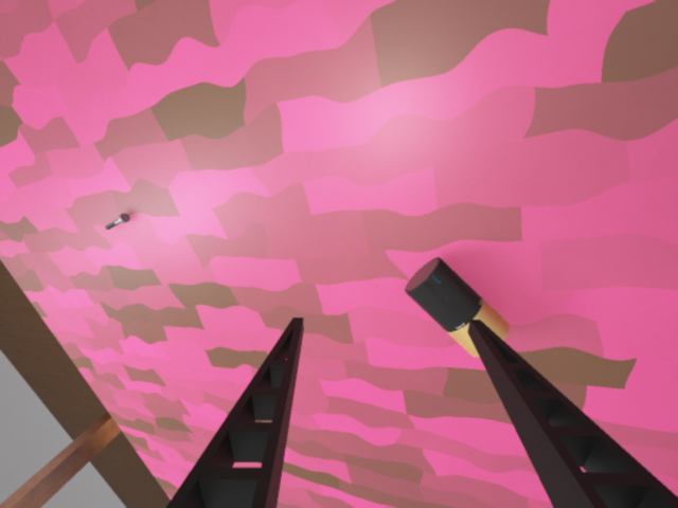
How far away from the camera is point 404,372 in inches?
9.14

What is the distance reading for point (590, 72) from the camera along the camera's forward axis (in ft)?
0.411

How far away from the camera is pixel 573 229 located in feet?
0.496

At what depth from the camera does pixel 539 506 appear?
239 millimetres

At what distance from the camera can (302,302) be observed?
240mm

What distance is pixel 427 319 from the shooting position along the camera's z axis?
205mm

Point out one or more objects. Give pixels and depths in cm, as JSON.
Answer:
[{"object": "bolt", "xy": [116, 222], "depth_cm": 27.6}, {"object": "battery", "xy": [452, 303], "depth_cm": 16.5}]

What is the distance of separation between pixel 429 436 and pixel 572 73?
24.2 centimetres

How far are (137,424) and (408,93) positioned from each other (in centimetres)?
57.2

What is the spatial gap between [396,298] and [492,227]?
0.071 metres

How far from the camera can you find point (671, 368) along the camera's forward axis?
162 mm

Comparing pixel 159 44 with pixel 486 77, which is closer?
pixel 486 77

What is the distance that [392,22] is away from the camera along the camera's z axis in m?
0.143

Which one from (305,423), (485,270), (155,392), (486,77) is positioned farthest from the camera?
(155,392)

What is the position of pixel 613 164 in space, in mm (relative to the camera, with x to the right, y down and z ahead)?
(111, -36, 135)

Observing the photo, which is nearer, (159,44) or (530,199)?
(530,199)

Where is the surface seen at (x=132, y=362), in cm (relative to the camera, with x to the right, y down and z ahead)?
(-24.6, 13.0, 39.9)

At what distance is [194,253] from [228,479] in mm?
217
